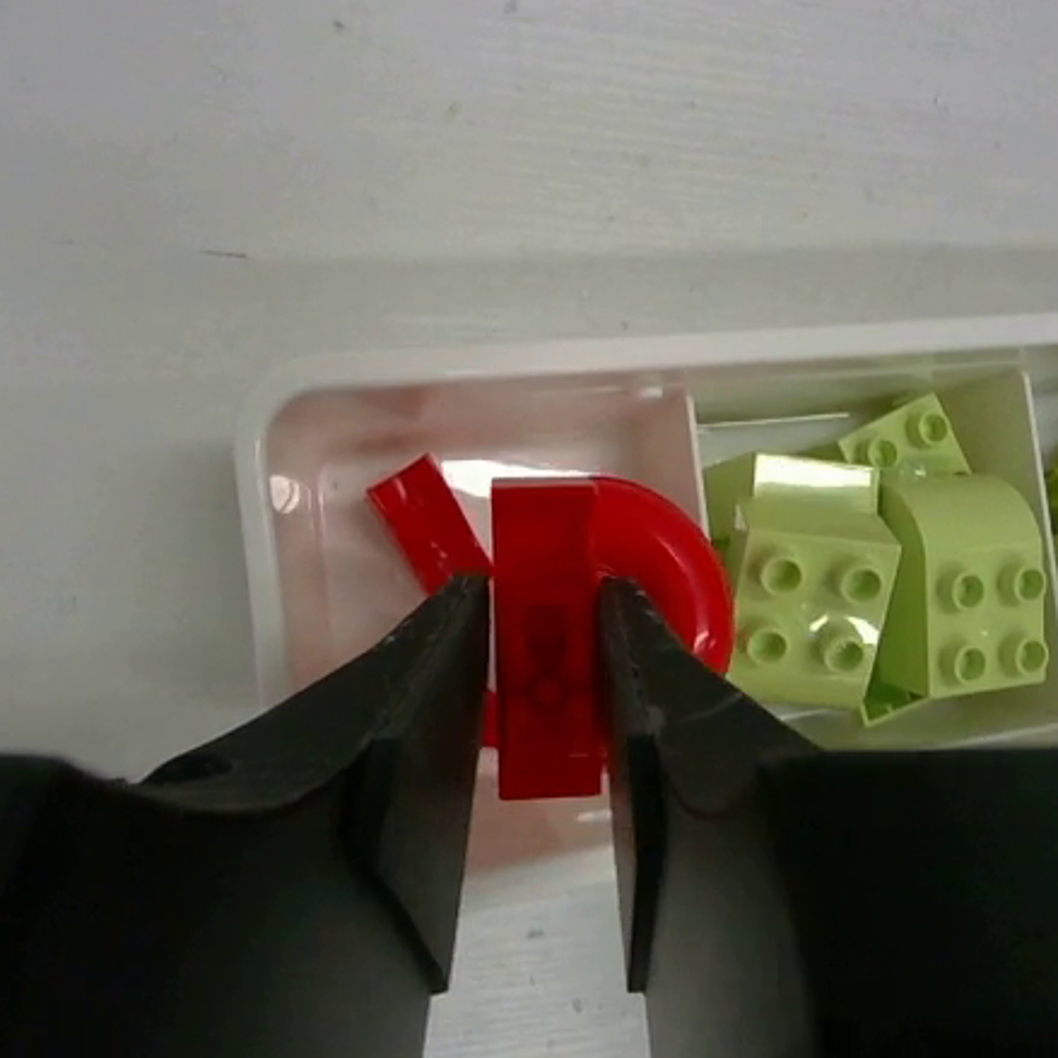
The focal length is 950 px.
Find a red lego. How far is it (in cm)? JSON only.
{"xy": [543, 516], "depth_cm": 14.1}
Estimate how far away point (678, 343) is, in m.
0.181
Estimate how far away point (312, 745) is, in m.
0.082
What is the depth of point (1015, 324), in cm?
20.1
